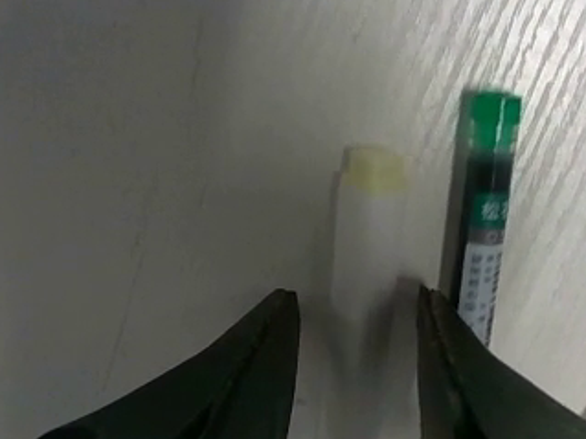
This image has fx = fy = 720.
**Tell me the distance from the viewpoint to the point at (430, 270).**
About 0.146m

**What's the depth to the green-and-white pen near (484, 215)?**
About 0.136m

**Checking: how far is the yellow-tipped white pen near (360, 243) from my camera right now?**
About 0.146m

**Given the point at (2, 423) and the point at (217, 13), return the one closer to the camera.**
The point at (217, 13)

**Is it the point at (515, 76) or the point at (52, 395) that's farther from the camera?**
The point at (52, 395)

**How long would a straight line from the yellow-tipped white pen near (360, 243) to the green-and-white pen near (484, 215) be?**
About 0.026m

**I'm checking: the point at (241, 182) further than 0.08m from the camera?**
Yes

